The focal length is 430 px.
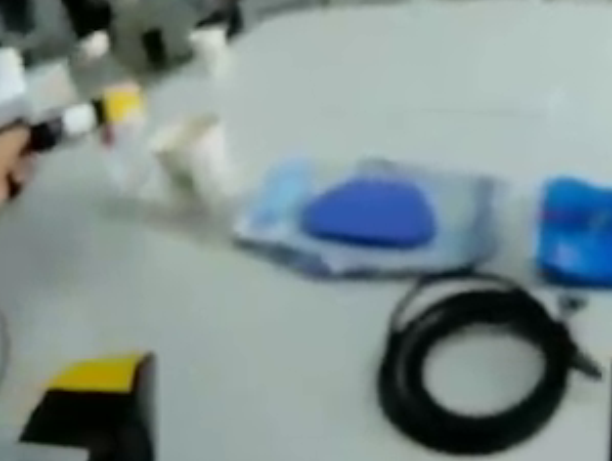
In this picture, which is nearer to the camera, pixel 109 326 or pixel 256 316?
pixel 256 316

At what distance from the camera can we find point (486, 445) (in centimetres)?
18.7

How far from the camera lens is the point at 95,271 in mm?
397

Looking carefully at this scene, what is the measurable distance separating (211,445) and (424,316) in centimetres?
15.1

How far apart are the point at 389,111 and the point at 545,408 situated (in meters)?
0.39

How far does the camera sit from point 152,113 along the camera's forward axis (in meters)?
0.72

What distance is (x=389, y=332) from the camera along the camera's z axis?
25.2 centimetres

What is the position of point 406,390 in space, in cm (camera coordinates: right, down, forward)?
(5.1, 8.7, 21.9)

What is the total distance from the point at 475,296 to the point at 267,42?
831 mm

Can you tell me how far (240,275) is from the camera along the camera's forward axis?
345 millimetres

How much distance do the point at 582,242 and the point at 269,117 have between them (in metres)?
0.43

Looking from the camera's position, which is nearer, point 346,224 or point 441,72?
point 346,224

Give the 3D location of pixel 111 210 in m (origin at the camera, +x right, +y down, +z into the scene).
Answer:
(-0.233, -0.018, 0.484)

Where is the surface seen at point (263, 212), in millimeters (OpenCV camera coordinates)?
(-37, -15, 373)

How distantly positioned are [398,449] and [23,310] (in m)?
0.38

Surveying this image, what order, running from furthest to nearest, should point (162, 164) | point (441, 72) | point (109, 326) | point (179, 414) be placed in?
point (441, 72) → point (162, 164) → point (109, 326) → point (179, 414)

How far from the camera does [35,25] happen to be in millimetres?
4760

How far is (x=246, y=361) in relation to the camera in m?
0.28

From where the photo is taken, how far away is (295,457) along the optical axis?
0.717 ft

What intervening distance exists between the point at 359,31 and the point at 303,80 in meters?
0.26

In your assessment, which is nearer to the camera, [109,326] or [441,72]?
[109,326]

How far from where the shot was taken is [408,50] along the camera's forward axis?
66.4cm

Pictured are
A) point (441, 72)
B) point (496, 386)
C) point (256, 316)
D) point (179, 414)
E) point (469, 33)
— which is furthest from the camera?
point (469, 33)
